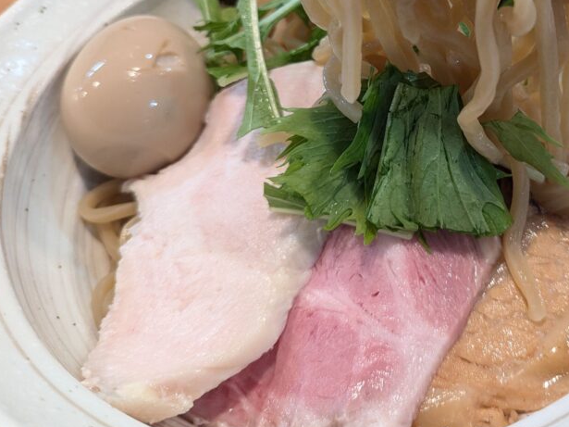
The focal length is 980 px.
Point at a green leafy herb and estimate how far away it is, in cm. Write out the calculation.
Pixel: (389, 163)
Edge pixels: (270, 131), (498, 178)
Size in pixels = sqrt((498 - 270)**2 + (178 - 131)**2) = 233 px
True size ~ 6.3 cm
Distance = focal length * true size / size in pixels = 980 * 6.3 / 233 = 26.5 cm
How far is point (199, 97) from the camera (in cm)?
32.3
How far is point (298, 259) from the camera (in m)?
0.271
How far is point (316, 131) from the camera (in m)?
0.276
